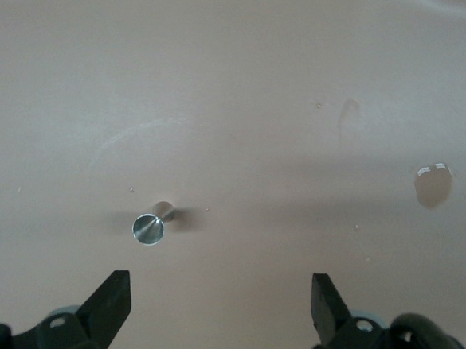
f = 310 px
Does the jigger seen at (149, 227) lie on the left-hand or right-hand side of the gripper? Going by the photo, left.
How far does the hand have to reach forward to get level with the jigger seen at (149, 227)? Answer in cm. It's 30.4 cm.
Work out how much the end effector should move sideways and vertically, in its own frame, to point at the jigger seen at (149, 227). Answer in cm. It's 13.0 cm left and 5.0 cm down in the gripper's frame.
